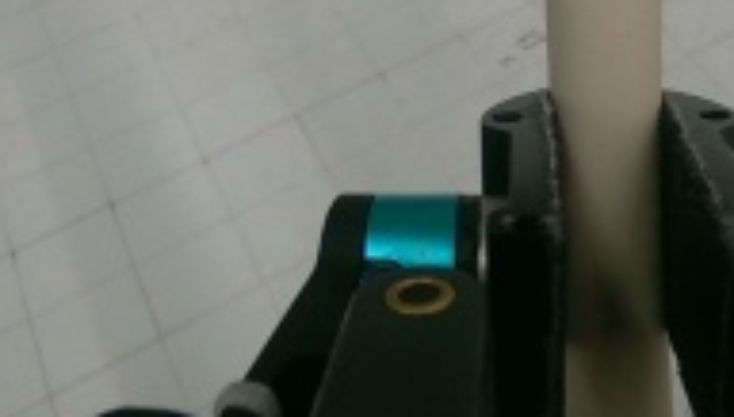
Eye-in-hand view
In camera coordinates, the spot at (97, 59) has a depth of 9.5 in.
The direct distance between the spot at (502, 300) and the spot at (238, 66) works out to 6.6 in.
Of the spot at (74, 216) and the spot at (670, 185), the shallower in depth is the spot at (670, 185).
From the lens, the spot at (238, 66) is about 9.0 in away.
The scene depth at the spot at (502, 300) is 3.0 in.
The spot at (24, 350) lies at roughly 7.8 in from the camera.
The camera is separated from the spot at (170, 120) by 8.8 in.
